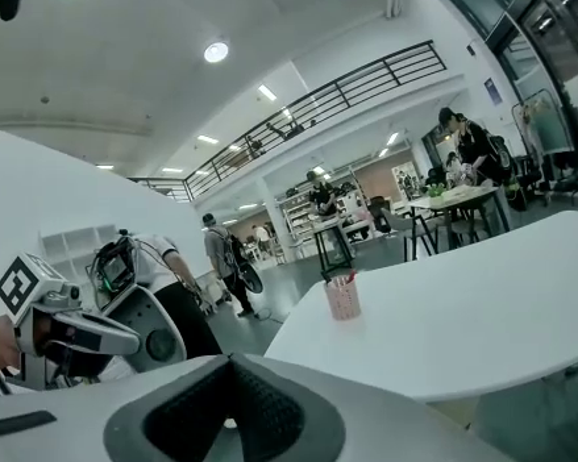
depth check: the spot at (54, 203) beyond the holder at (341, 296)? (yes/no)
Yes
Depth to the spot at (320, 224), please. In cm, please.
Around 336 centimeters.
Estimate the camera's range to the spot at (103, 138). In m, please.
I'd say 4.09 meters.
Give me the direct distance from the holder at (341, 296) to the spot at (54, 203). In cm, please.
Somewhere around 286 centimeters.
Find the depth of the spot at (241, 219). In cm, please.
Approximately 588 centimeters.
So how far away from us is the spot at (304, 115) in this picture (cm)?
About 472 centimeters.
